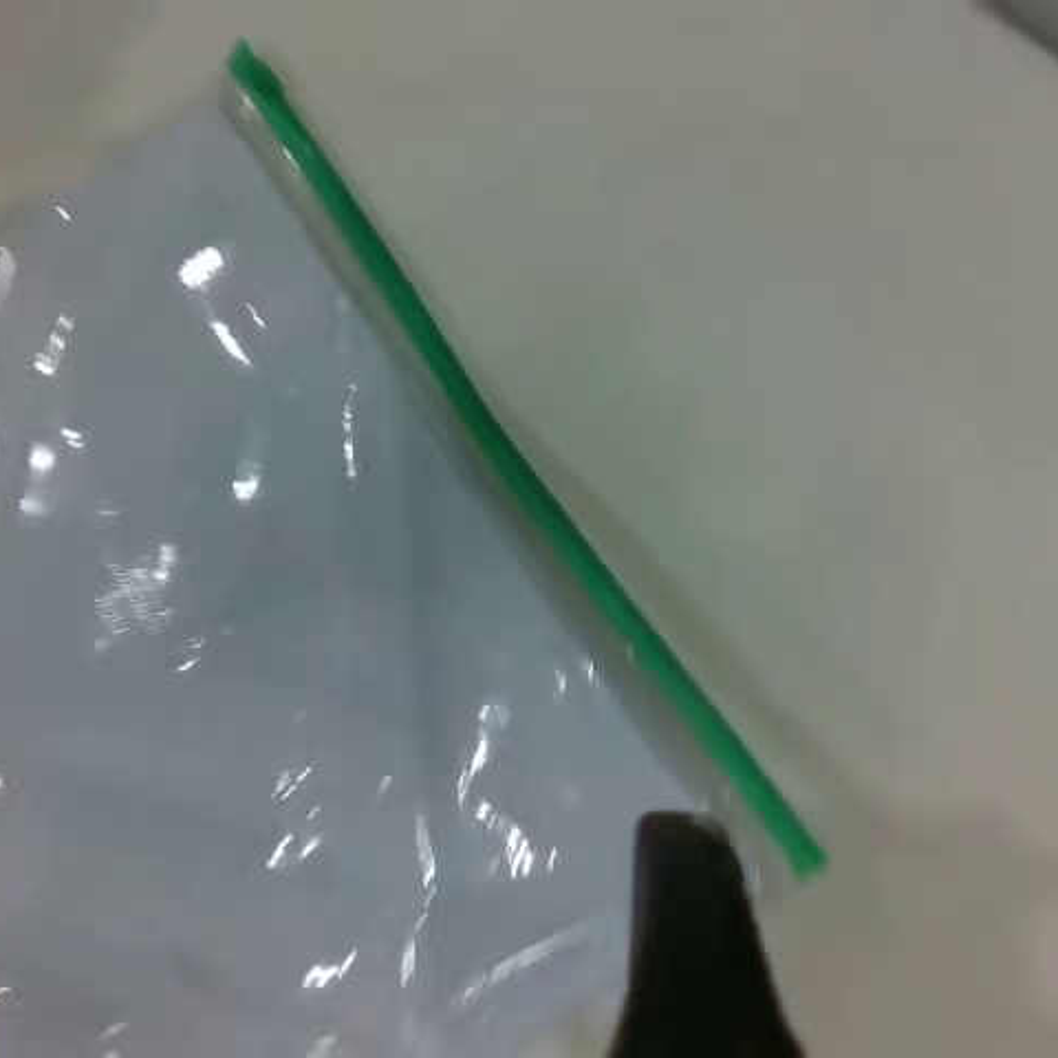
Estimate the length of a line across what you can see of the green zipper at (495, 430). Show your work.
Real span ≈ 31.6 cm
Edges: (231, 55), (809, 875)
Span in pixels = √((809 - 231)² + (875 - 55)²) = 1003 px
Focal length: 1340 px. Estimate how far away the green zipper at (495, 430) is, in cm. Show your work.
Distance from the camera = focal length · real span / span in pixels = 1340 · 31.6 / 1003 = 42.2 cm
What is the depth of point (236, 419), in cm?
42.7
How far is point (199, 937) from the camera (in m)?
0.399
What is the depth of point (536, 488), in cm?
40.9
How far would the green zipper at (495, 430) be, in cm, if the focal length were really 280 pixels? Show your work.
Distance from the camera = focal length · real span / span in pixels = 280 · 31.6 / 1003 = 8.8 cm
